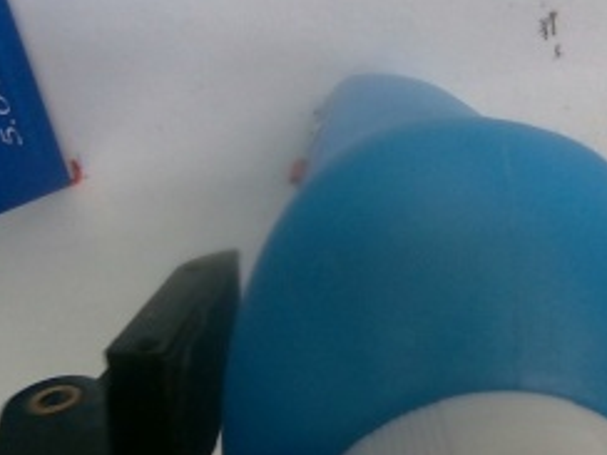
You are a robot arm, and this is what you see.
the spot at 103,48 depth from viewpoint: 20.5cm
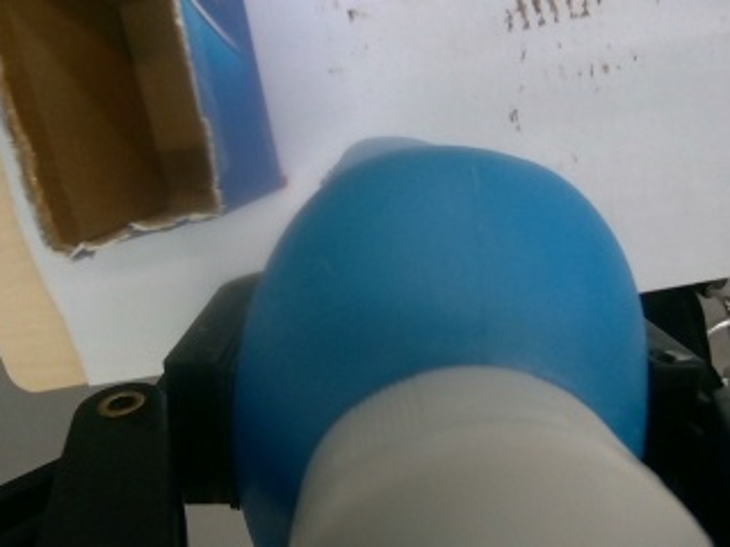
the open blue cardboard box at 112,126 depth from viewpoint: 32.8cm
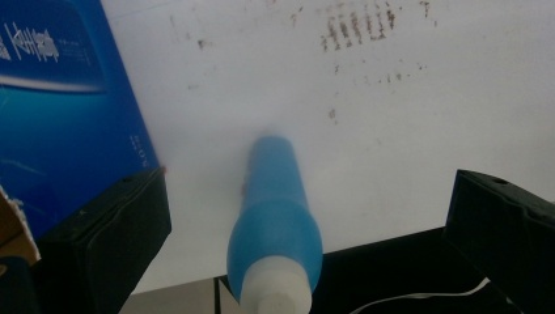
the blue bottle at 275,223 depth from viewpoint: 14.3cm
